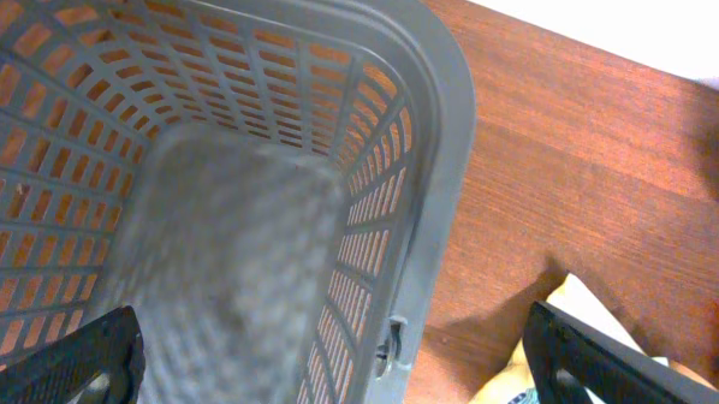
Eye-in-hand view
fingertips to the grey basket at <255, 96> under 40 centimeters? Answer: Yep
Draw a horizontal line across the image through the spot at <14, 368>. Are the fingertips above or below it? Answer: Above
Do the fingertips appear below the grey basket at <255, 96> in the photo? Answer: Yep
